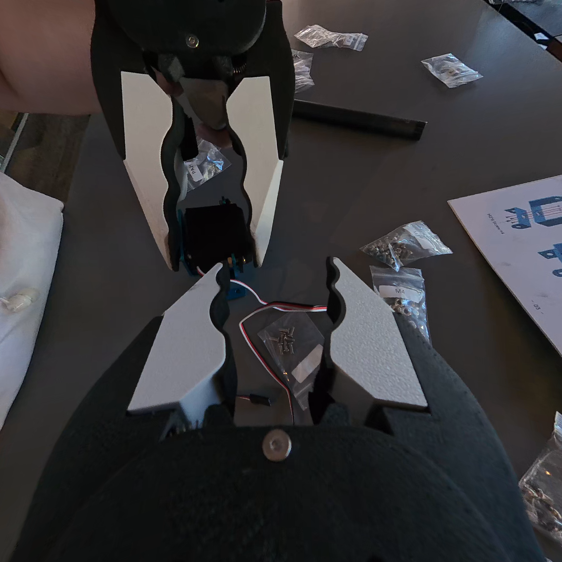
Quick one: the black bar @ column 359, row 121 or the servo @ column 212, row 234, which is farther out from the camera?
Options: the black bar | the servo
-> the black bar
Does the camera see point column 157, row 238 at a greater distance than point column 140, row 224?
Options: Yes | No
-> No
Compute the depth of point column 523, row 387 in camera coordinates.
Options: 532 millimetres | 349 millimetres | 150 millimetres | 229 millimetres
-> 150 millimetres
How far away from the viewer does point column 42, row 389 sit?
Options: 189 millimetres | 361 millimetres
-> 189 millimetres
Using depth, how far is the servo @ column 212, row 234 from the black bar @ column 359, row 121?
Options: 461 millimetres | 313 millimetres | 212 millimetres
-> 212 millimetres
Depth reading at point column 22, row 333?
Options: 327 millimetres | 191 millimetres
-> 191 millimetres
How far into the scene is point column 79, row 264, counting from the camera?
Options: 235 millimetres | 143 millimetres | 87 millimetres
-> 235 millimetres
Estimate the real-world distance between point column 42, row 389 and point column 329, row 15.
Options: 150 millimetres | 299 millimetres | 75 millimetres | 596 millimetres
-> 596 millimetres
